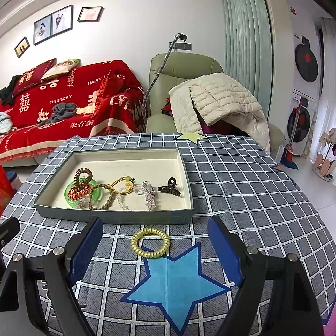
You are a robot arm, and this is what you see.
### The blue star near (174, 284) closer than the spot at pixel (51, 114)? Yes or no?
yes

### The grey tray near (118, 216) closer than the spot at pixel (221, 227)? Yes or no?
no

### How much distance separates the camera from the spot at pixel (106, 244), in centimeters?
20.7 cm

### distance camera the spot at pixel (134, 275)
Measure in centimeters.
17.0 cm

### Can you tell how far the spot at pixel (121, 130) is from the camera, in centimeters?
101.4 cm

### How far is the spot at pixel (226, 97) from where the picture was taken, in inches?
27.5 in

